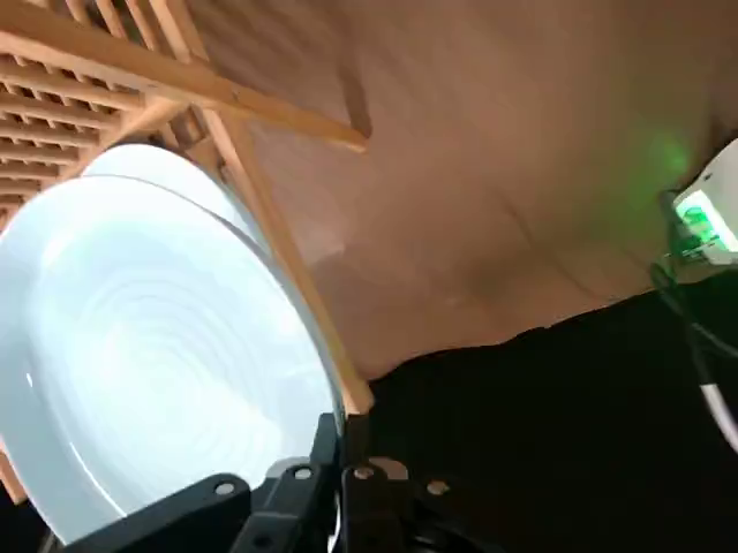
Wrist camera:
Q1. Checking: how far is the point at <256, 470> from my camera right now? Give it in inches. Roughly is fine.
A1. 7 inches.

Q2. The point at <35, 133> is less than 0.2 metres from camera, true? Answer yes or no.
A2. No.

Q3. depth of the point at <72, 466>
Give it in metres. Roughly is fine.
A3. 0.21 metres.

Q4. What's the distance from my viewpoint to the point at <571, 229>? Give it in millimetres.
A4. 542 millimetres.

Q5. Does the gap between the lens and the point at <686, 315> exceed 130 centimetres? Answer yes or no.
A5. No.

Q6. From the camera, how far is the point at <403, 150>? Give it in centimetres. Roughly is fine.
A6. 45 centimetres.

